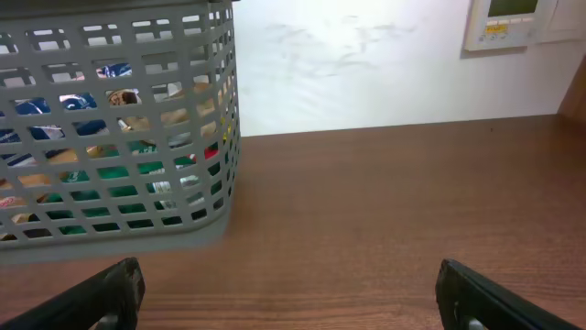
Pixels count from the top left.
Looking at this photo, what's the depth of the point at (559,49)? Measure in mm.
549 millimetres
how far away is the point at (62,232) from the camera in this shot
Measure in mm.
316 millimetres
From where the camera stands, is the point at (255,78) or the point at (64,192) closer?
The point at (64,192)
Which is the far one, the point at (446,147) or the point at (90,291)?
The point at (446,147)
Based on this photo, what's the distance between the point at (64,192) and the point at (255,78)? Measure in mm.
376 millimetres
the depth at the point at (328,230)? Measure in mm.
358 millimetres
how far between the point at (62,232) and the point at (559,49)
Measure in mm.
834 millimetres
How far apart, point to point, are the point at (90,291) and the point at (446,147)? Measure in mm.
549 millimetres
